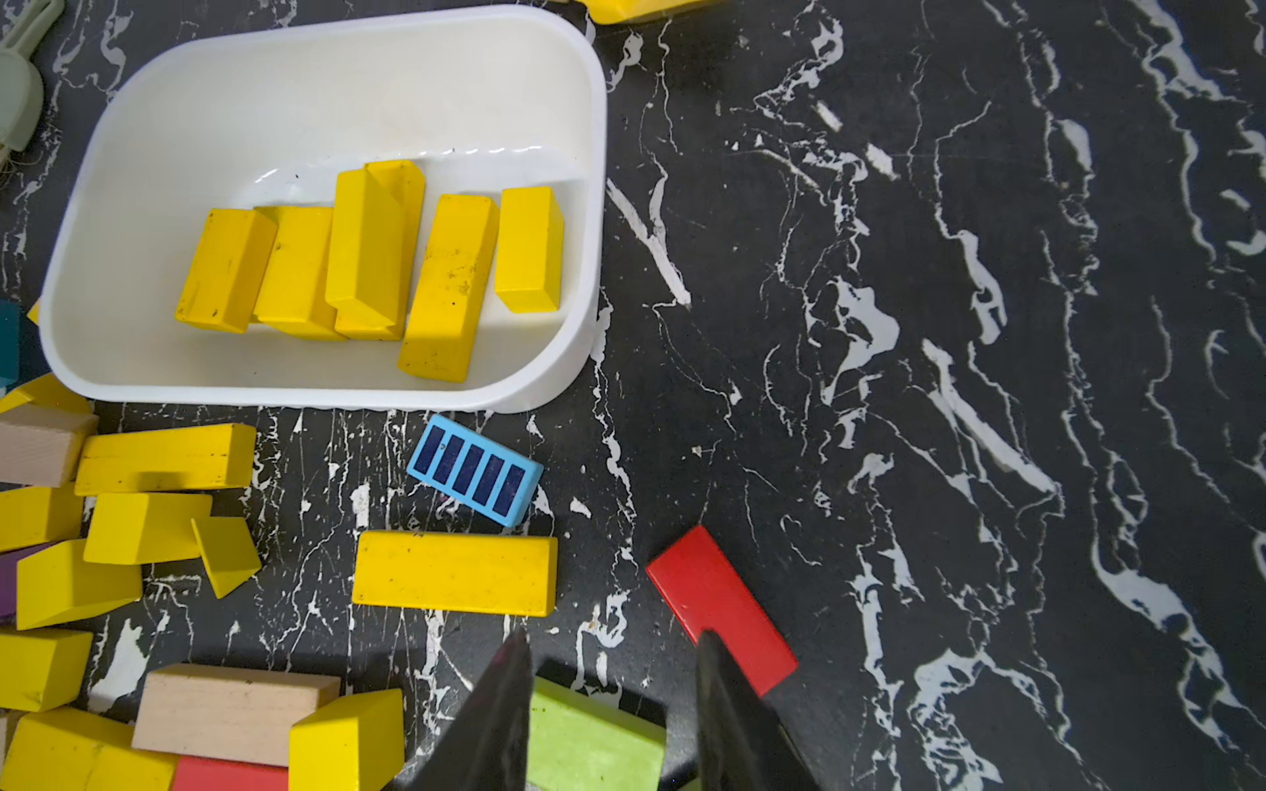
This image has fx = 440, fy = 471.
[request] The little light-blue striped block located at (x=475, y=470) — how long is it (inches)? Reply in plain English.
[reply] That's around 2.3 in.
[request] Estimate the distance between the camera and the little light-blue striped block located at (x=475, y=470). Use inches. Reply in plain English.
[reply] It's about 8.0 in away.
[request] What's the camera depth reading for the green block located at (x=593, y=743) (inches)? Reply in plain English.
[reply] It's roughly 6.8 in from the lens.
[request] What is the distance between the red block located at (x=719, y=606) and the green block located at (x=593, y=743), measured point to point (inches)? Reply in plain English.
[reply] ~2.8 in
